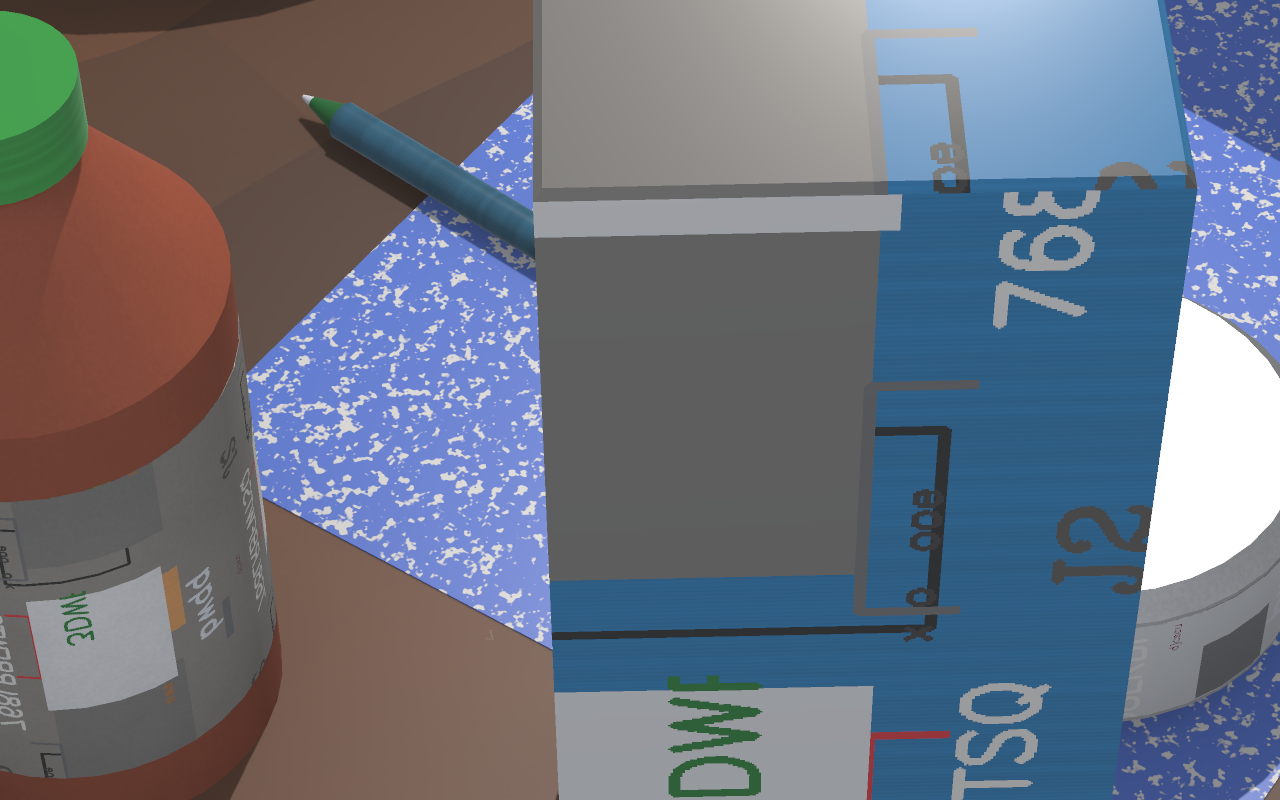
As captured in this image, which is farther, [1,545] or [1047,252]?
[1,545]

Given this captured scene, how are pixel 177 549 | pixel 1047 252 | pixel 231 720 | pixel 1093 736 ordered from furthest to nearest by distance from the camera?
pixel 231 720
pixel 177 549
pixel 1093 736
pixel 1047 252

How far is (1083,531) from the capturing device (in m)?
0.34

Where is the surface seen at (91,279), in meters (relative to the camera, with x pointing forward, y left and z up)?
(0.564, 0.084, 0.019)

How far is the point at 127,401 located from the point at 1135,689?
18.8cm

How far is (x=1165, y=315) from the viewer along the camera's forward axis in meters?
0.31

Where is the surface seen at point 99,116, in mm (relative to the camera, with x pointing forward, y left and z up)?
(761, 112, 59)

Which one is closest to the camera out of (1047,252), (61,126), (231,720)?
(1047,252)

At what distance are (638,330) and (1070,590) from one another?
0.176 feet

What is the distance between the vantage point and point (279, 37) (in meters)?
0.78

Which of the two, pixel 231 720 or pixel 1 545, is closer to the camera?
pixel 1 545

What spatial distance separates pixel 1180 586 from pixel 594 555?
1.009ft

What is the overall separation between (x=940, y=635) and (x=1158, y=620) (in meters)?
0.29

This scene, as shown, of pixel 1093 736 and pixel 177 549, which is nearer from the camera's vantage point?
pixel 1093 736

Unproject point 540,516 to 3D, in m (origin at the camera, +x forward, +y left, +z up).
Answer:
(0.685, 0.019, -0.022)

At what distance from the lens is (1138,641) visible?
630 mm

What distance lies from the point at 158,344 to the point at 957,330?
0.28m

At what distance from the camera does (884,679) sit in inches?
13.78

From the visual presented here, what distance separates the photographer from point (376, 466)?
2.277 feet

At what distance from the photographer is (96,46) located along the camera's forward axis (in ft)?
2.55

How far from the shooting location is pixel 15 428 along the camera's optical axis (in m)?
0.56

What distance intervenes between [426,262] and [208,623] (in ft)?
0.45

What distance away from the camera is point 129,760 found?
0.63 m
